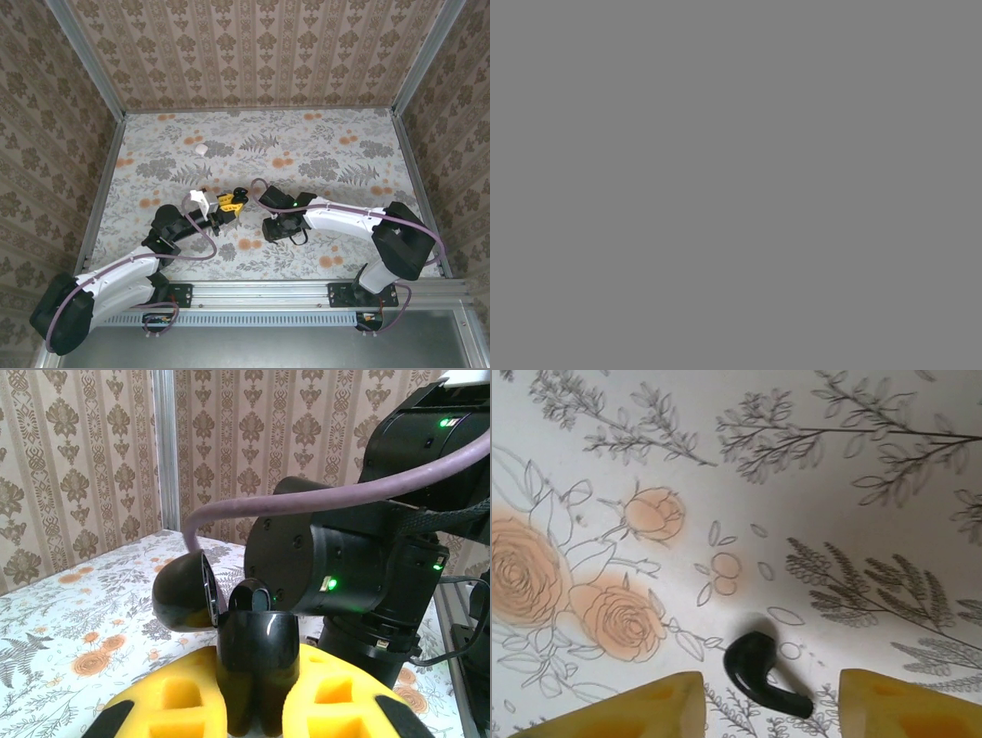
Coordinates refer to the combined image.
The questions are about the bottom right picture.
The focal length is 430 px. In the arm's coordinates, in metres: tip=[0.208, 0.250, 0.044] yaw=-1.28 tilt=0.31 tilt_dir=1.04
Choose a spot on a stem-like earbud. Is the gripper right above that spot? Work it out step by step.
Stem-like earbud: pixel (762, 667)
Spot straight below the gripper: (794, 624)
Error right in the image ≈ -0.010 m
Error up in the image ≈ -0.012 m
Image right, in the arm's axes = (cos(yaw), sin(yaw)) = (cos(-1.28), sin(-1.28)) = (0.287, -0.958)
Image up, in the arm's axes = (-sin(yaw), cos(yaw)) = (0.958, 0.287)
Move = error right × image right + error up × image up = -0.010 × (0.287, -0.958) + (-0.012) × (0.958, 0.287) = (-0.014, 0.006) m
Target = tip + move = (0.208, 0.250) + (-0.014, 0.006) = (0.194, 0.256) m
Length of the move = √((-0.014)² + 0.006²) = 0.015 m
Lined up (within 0.02 m)? 0.015 < 0.02, so yes
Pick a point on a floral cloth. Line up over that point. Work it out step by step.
Floral cloth: pixel (906, 400)
Spot straight below the gripper: (794, 624)
Error right in the image ≈ 0.028 m
Error up in the image ≈ 0.063 m
Image right, in the arm's axes = (cos(yaw), sin(yaw)) = (cos(-1.28), sin(-1.28)) = (0.287, -0.958)
Image up, in the arm's axes = (-sin(yaw), cos(yaw)) = (0.958, 0.287)
Move = error right × image right + error up × image up = 0.028 × (0.287, -0.958) + 0.063 × (0.958, 0.287) = (0.068, -0.009) m
Target = tip + move = (0.208, 0.250) + (0.068, -0.009) = (0.276, 0.241) m
Length of the move = √(0.068² + (-0.009)²) = 0.069 m
Already lined up (within 0.02 m)? 0.069 ≥ 0.02, so no
